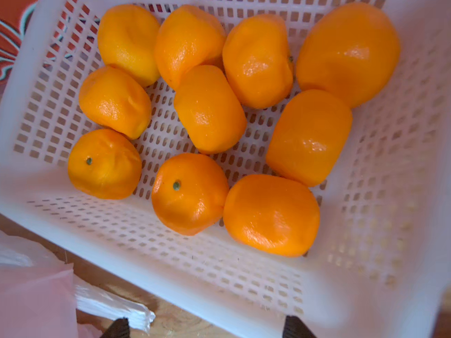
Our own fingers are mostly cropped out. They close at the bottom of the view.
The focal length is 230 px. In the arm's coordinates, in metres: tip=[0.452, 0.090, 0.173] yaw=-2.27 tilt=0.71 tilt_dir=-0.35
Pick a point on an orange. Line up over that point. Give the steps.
Orange: pixel (351, 48)
Spot straight below the gripper: (233, 302)
Gap right in the image ≈ 0.087 m
Gap up in the image ≈ 0.166 m
Image right, in the arm's axes = (cos(yaw), sin(yaw)) = (cos(-2.27), sin(-2.27)) = (-0.644, -0.765)
Image up, in the arm's axes = (-sin(yaw), cos(yaw)) = (0.765, -0.644)
Move = gap right × image right + gap up × image up = 0.087 × (-0.644, -0.765) + 0.166 × (0.765, -0.644) = (0.071, -0.173) m
Target = tip + move = (0.452, 0.090) + (0.071, -0.173) = (0.523, -0.083) m
Length of the move = √(0.071² + (-0.173)²) = 0.187 m
Lined up before the move (within 0.02 m)? 0.187 ≥ 0.02, so no
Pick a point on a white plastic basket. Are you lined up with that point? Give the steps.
White plastic basket: pixel (370, 280)
Spot straight below the gripper: (233, 302)
Gap right in the image ≈ 0.082 m
Gap up in the image ≈ 0.014 m
Image right, in the arm's axes = (cos(yaw), sin(yaw)) = (cos(-2.27), sin(-2.27)) = (-0.644, -0.765)
Image up, in the arm's axes = (-sin(yaw), cos(yaw)) = (0.765, -0.644)
Move = gap right × image right + gap up × image up = 0.082 × (-0.644, -0.765) + 0.014 × (0.765, -0.644) = (-0.042, -0.072) m
Target = tip + move = (0.452, 0.090) + (-0.042, -0.072) = (0.410, 0.018) m
Length of the move = √((-0.042)² + (-0.072)²) = 0.083 m
Lined up (within 0.02 m)? 0.083 ≥ 0.02, so no
